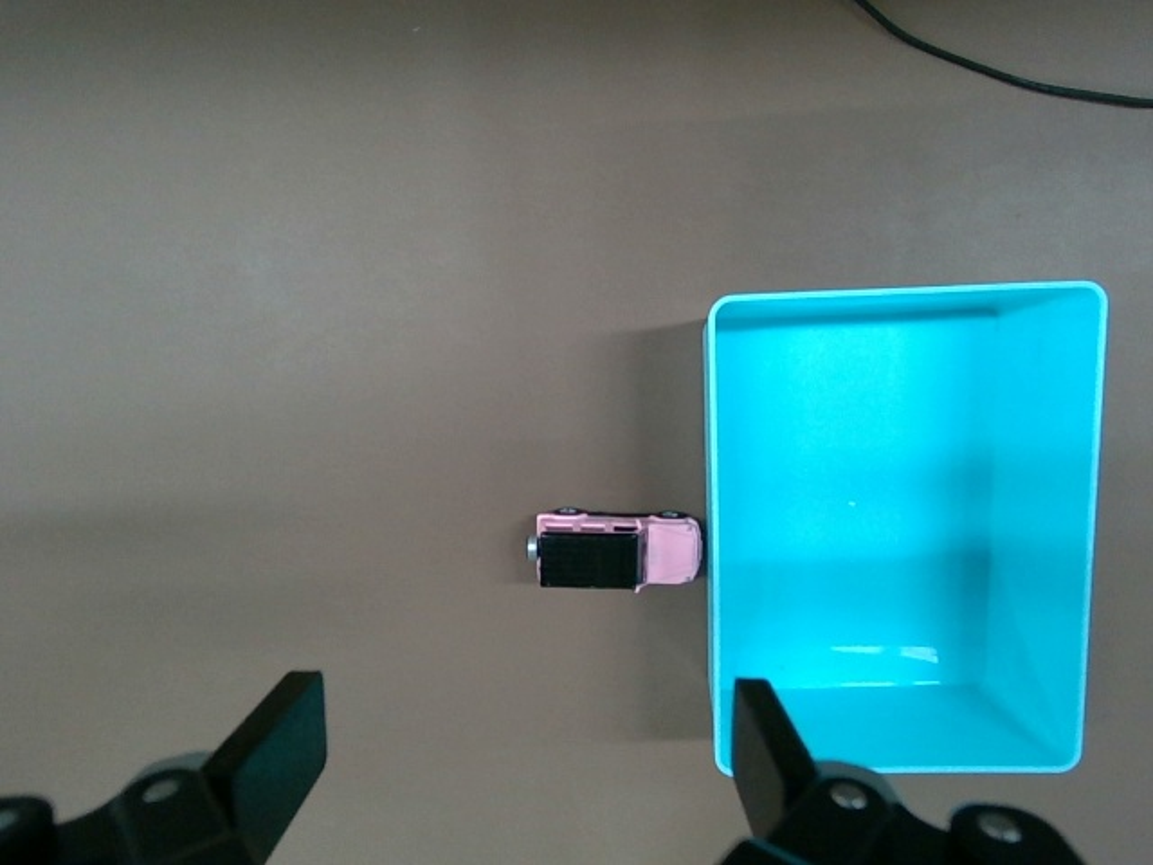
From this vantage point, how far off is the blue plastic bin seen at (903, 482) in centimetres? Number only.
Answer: 53.7
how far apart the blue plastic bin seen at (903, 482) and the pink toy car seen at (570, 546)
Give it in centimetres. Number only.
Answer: 26.3
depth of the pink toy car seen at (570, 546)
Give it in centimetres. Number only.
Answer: 50.5
